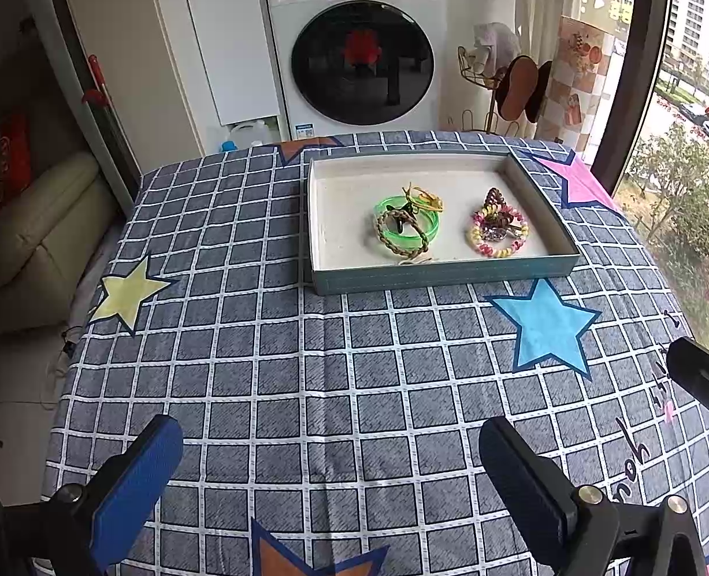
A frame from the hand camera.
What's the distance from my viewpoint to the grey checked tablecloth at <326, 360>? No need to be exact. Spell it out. thirty-one centimetres
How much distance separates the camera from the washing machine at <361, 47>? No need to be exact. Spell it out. one hundred four centimetres
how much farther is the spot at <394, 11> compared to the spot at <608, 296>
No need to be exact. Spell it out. sixty centimetres
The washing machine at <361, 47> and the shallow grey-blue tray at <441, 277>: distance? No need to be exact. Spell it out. one hundred eight centimetres
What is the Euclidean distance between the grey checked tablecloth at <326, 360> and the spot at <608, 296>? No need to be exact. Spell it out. thirty-three centimetres
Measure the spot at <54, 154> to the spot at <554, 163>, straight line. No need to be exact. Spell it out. one hundred fifty-one centimetres
